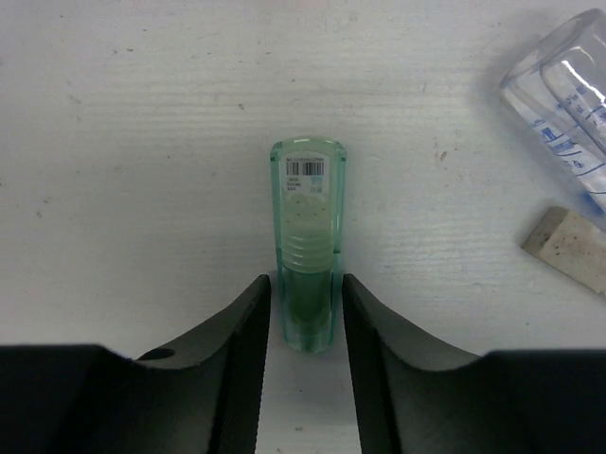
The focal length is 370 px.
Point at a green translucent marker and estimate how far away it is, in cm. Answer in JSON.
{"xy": [308, 236], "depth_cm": 13.1}
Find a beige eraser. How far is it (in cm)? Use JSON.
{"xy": [568, 250], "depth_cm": 13.3}
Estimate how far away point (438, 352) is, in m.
0.076
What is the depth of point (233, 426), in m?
0.080
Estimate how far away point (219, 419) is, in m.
0.069
